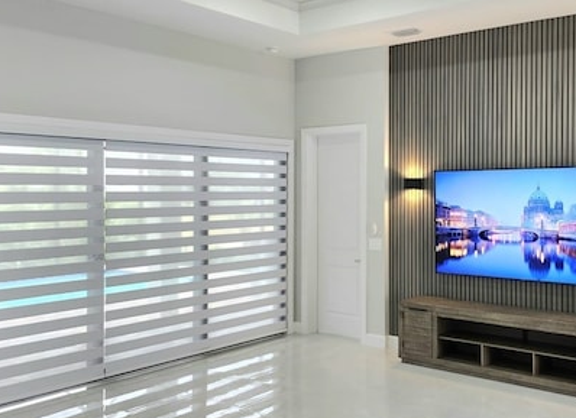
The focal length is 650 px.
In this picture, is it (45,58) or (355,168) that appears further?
(355,168)

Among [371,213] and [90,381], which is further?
[371,213]

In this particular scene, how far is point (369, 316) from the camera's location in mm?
6129

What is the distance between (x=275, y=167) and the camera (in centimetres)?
653

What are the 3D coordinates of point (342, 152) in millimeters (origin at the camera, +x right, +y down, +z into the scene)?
(547, -564, 6472)

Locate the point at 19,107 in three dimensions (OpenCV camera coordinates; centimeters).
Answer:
(-183, -70, 469)

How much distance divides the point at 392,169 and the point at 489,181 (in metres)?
1.05

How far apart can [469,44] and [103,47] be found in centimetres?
297

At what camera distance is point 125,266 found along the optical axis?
5.33 meters

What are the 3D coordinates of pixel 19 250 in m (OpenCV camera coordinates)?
(-1.83, 0.29, 4.71)

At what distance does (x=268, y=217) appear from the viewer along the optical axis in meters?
6.47

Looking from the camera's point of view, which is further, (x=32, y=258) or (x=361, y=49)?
(x=361, y=49)

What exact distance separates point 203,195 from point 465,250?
2.34 meters

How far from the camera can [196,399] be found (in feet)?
15.4

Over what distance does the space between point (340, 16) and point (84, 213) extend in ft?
8.34

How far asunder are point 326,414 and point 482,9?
308 cm

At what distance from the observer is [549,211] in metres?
4.82

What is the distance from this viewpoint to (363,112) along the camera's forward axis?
614 centimetres

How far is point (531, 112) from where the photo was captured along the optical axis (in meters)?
5.04

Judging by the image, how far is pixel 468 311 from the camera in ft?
16.6

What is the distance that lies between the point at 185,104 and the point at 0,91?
5.05 ft
